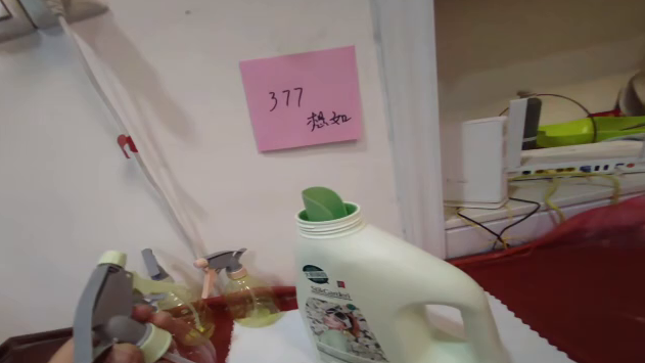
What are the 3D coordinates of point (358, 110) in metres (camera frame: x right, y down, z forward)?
(0.042, -0.114, 0.457)

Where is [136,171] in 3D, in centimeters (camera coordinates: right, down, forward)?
(-25.9, -2.1, 42.4)

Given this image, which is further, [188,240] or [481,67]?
[481,67]

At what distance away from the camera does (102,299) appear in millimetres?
152

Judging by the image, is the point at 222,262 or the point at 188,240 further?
the point at 188,240

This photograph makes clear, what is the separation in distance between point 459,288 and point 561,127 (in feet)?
2.502

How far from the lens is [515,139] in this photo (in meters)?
0.662

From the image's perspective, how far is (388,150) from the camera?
1.581 ft

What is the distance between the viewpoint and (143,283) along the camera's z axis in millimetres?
185

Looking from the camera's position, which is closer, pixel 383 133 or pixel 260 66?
pixel 260 66

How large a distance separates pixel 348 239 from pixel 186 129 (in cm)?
29.5

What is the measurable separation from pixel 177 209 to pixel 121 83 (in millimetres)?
217

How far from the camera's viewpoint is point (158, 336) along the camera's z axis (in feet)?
0.529

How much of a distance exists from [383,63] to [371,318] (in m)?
0.379

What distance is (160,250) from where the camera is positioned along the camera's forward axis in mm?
462

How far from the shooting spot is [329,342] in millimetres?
311

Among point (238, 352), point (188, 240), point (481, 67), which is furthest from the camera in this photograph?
point (481, 67)

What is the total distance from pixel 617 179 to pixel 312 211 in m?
0.578

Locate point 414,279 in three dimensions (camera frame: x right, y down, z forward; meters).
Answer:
(0.071, 0.101, 0.253)

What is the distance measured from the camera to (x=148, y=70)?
393 millimetres

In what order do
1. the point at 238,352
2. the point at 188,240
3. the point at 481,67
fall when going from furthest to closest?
the point at 481,67, the point at 188,240, the point at 238,352

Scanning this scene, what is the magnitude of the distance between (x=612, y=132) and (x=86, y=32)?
1016 millimetres

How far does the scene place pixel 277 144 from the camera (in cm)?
44.9
